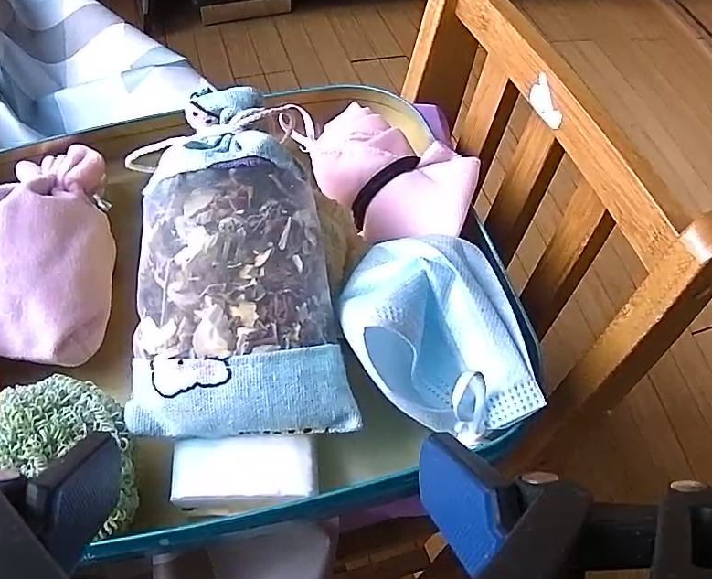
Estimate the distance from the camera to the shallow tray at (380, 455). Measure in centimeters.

23

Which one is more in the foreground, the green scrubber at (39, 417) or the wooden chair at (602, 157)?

green scrubber

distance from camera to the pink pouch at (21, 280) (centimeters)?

24

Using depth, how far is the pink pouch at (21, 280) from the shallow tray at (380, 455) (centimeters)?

15

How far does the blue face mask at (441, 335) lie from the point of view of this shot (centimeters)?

23

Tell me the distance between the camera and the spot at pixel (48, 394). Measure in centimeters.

22

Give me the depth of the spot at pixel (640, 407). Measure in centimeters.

71

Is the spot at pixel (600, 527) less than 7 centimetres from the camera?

no

